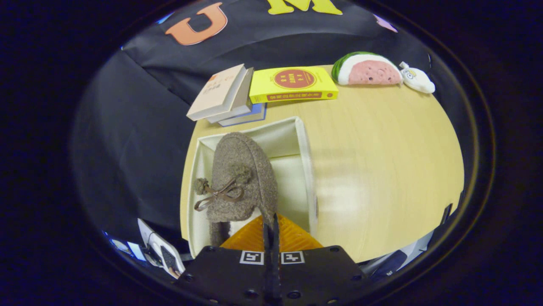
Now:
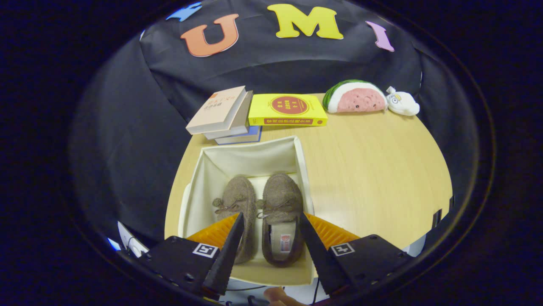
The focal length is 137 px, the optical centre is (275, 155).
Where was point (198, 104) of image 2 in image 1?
[199, 88]
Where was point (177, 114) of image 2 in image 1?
[182, 102]
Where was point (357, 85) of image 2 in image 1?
[368, 57]
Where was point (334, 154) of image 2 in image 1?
[346, 131]
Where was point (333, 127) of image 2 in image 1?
[345, 100]
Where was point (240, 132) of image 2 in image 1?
[243, 112]
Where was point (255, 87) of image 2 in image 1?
[255, 63]
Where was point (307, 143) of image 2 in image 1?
[317, 119]
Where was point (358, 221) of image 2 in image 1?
[370, 207]
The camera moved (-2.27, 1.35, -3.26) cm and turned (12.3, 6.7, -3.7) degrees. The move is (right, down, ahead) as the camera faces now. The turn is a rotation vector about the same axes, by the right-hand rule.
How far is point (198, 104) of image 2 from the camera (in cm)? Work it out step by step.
Match in image 1: (199, 88)
Lens distortion: too large to triangulate
Depth by eye ≈ 71.7 cm
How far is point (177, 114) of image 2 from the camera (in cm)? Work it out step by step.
Match in image 1: (182, 102)
Lens distortion: too large to triangulate
Depth by eye ≈ 71.9 cm
